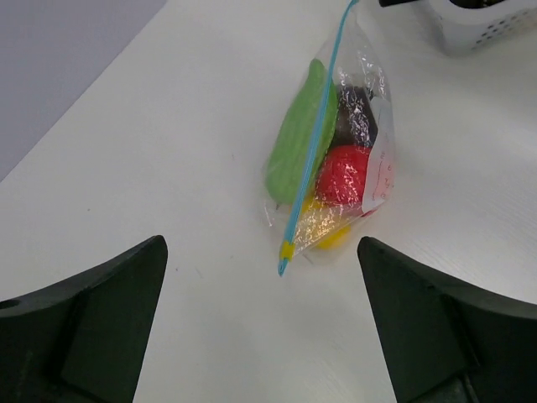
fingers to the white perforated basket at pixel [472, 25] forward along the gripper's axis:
25.0cm
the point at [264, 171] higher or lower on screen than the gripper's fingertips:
higher
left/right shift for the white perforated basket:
19.4cm to the right
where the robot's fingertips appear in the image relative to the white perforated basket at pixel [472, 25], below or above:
below
